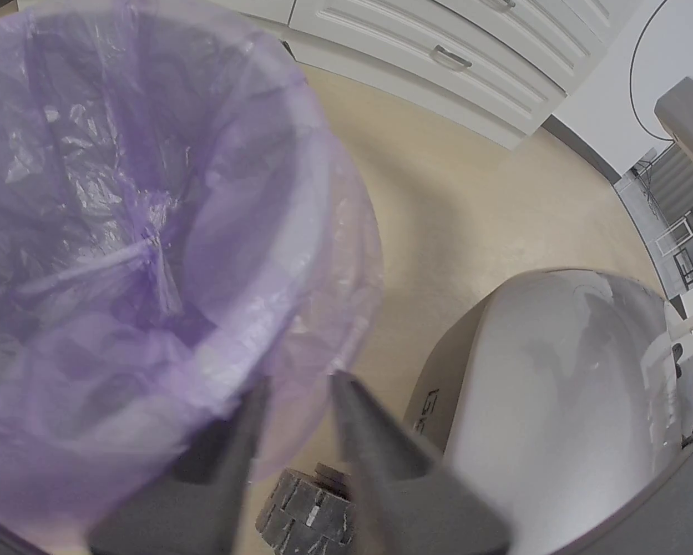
Does the surface at <465, 146> lie farther from the camera than the surface at <545, 130>? Write 1 for yes and 0 for no.
0
How far into the scene is the surface at <340, 53>, counting from the camera?
about 55.9 cm
the camera and the surface at <501, 141> less than 130 cm apart? Write 1 for yes and 0 for no.
1
How far back from the lens is the surface at <530, 333>?
about 12.1 cm
Depth estimate for the surface at <378, 13>, please.
about 46.4 cm
Let me know the depth of the surface at <537, 208>.
about 72.7 cm
Checking: how far is the surface at <545, 130> from the surface at <340, 53>?
about 133.5 cm
